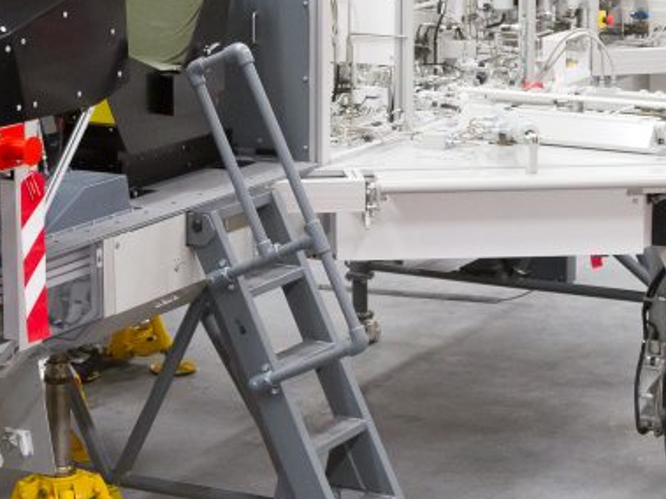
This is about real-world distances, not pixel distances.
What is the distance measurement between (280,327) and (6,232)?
3.53 m

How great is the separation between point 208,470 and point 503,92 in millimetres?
1611

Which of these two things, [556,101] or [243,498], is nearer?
[243,498]

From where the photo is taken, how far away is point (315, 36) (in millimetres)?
5692

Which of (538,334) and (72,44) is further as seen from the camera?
(538,334)

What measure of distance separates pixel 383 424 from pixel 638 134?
1.58m

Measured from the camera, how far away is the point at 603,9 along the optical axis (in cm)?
816

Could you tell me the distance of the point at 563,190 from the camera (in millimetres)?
5657

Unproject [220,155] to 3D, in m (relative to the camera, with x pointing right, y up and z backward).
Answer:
(-0.31, 0.26, -5.48)

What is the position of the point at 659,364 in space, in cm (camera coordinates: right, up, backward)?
(107, -38, -653)

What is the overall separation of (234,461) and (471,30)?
1729 millimetres

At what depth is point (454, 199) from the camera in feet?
18.6

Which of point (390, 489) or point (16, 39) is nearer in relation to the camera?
point (16, 39)

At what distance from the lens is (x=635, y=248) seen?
18.9ft

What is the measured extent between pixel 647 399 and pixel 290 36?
1793 millimetres

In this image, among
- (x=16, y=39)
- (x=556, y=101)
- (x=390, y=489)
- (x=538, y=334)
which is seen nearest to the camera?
(x=16, y=39)

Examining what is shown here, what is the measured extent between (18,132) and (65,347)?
2.25 ft

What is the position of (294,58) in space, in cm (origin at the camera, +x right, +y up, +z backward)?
(-11, 55, -574)

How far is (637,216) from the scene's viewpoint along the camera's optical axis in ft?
18.8

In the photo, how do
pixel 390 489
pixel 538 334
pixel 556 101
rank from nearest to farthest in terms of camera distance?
pixel 390 489
pixel 556 101
pixel 538 334

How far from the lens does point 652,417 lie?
258 inches

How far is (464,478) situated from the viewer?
6.45 meters

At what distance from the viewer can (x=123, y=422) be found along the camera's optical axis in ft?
23.2
